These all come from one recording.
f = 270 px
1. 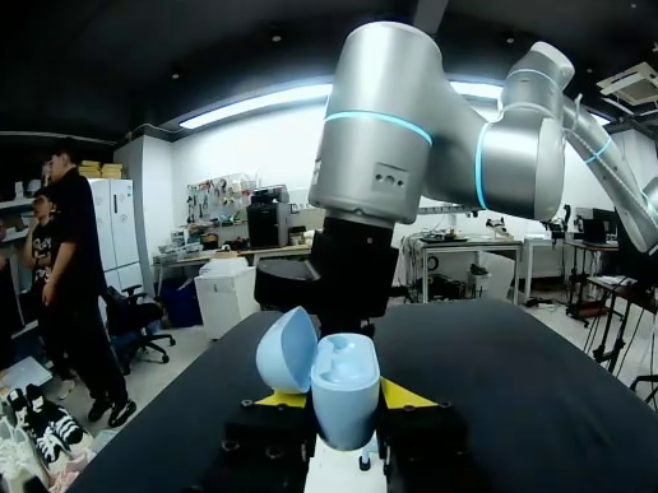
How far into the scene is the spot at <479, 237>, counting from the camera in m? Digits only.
2.17
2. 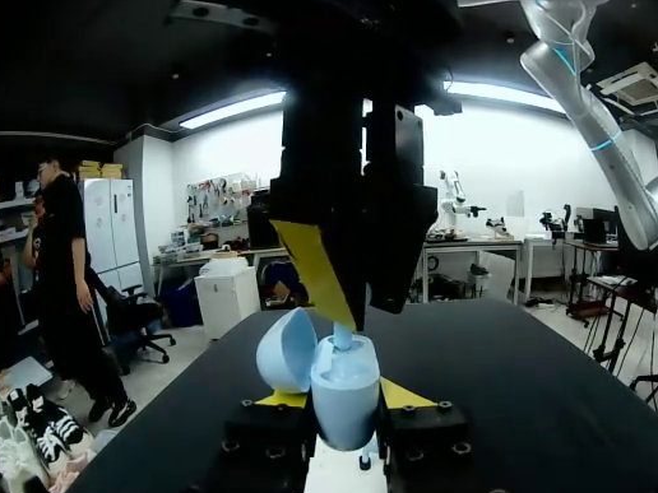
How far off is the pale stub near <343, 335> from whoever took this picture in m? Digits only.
0.09
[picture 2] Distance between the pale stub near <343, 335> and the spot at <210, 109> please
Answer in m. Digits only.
3.44
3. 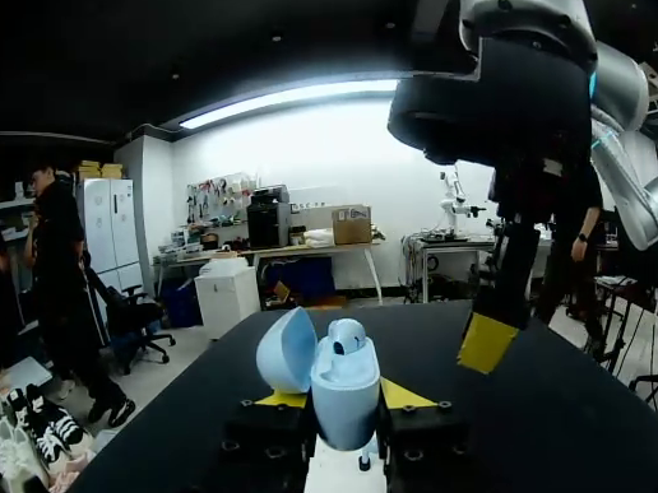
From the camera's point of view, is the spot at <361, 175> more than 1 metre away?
yes
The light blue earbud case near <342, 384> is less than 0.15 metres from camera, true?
yes
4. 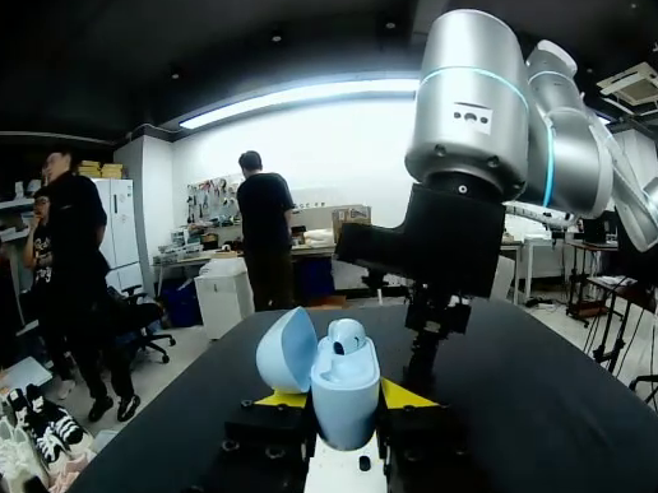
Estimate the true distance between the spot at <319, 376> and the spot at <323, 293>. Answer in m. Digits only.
2.83
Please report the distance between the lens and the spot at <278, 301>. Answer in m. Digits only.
2.05
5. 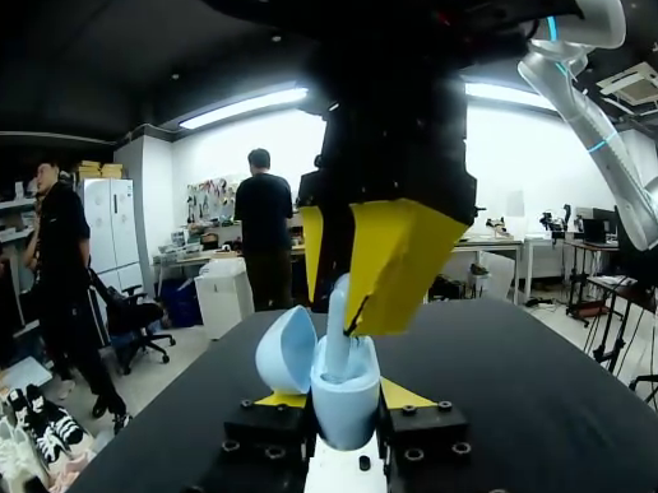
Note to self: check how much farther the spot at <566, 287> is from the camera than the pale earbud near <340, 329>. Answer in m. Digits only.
2.38
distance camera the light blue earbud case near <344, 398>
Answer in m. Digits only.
0.08
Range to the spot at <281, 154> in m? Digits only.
3.21
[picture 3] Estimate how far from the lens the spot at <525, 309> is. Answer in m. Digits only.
0.10
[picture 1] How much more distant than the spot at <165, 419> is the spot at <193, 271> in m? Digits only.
3.01
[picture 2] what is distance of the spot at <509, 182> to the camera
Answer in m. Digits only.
2.70
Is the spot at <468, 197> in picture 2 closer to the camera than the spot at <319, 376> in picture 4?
no
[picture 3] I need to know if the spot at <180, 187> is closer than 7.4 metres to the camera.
yes
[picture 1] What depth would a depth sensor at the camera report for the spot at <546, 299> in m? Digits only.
2.26
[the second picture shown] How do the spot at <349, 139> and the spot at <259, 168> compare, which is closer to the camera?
spot at <349, 139>
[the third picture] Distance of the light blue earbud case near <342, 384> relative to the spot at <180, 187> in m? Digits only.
4.16
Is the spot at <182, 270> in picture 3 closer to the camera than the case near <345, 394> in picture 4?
no
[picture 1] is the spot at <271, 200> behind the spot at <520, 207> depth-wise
yes
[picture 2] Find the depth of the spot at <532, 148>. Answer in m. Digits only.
2.60
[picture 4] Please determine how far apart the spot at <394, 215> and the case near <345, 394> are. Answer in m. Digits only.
3.08
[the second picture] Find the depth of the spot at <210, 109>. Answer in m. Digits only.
2.71
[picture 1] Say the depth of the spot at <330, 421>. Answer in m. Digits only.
0.08
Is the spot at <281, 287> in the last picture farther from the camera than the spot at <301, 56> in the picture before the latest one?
no
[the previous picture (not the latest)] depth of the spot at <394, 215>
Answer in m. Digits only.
3.04
